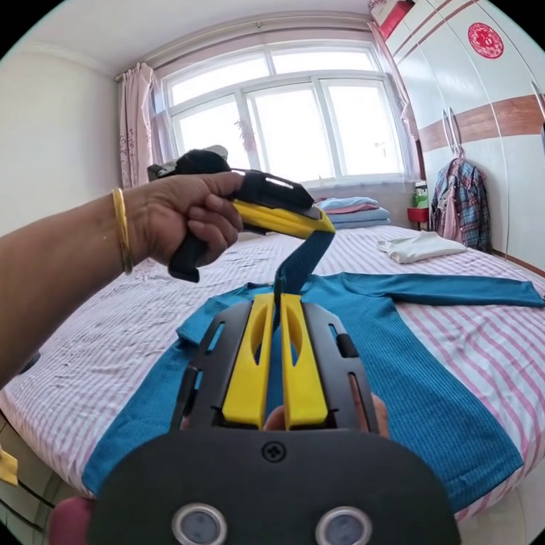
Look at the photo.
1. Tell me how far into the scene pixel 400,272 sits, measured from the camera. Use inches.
33.8 in.
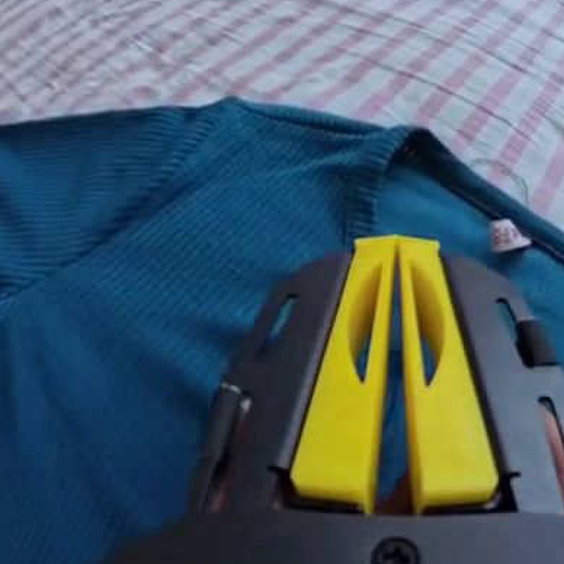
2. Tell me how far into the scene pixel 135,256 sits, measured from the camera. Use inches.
13.4 in.
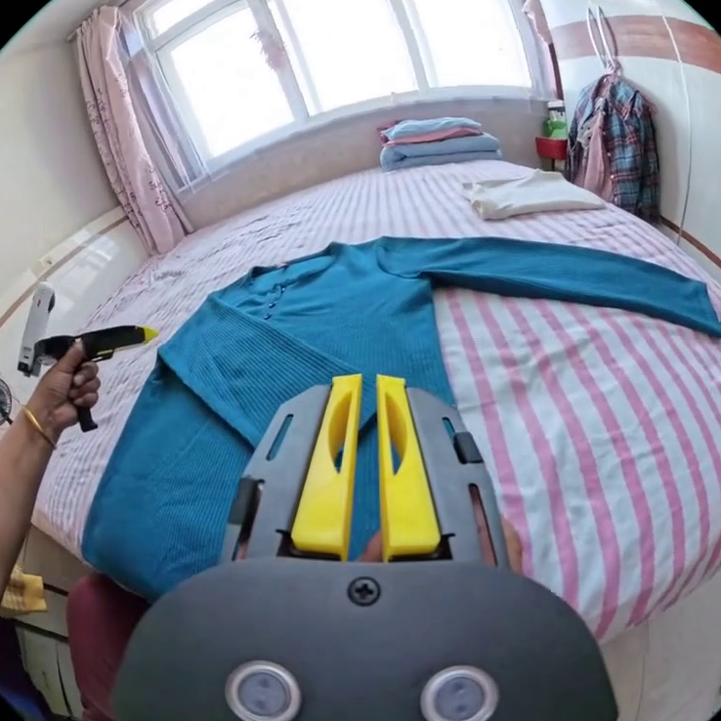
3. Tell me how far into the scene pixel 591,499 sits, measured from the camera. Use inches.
8.5 in.
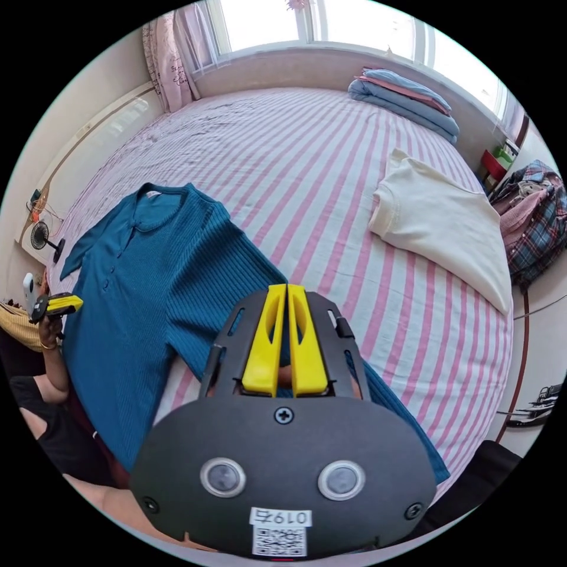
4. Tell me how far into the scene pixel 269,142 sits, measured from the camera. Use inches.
18.4 in.
